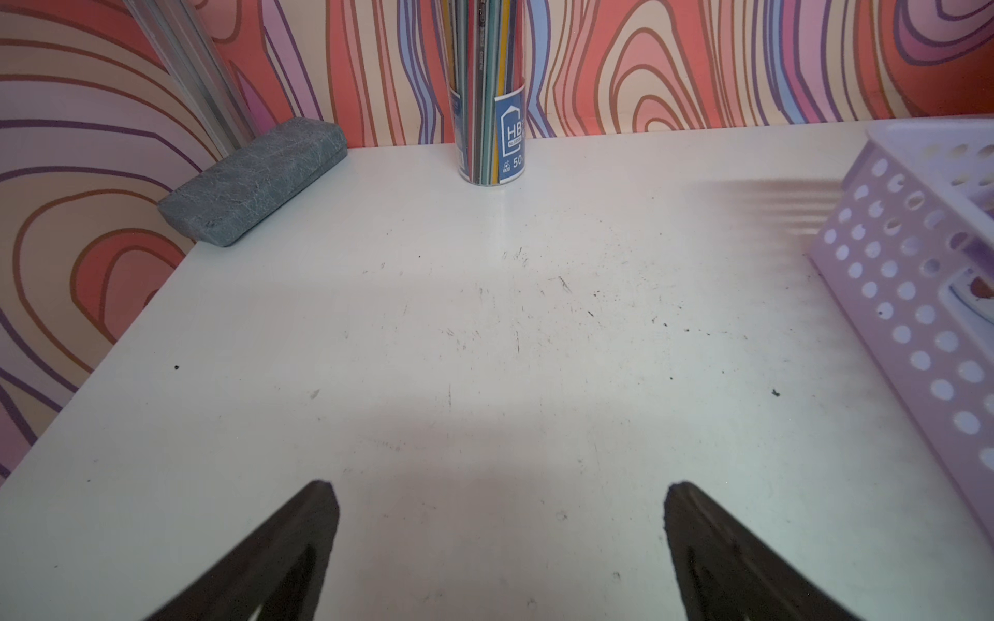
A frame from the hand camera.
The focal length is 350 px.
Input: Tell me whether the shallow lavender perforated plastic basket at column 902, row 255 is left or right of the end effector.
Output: Right
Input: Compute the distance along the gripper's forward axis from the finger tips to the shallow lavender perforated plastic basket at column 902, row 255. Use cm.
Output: 10.8 cm
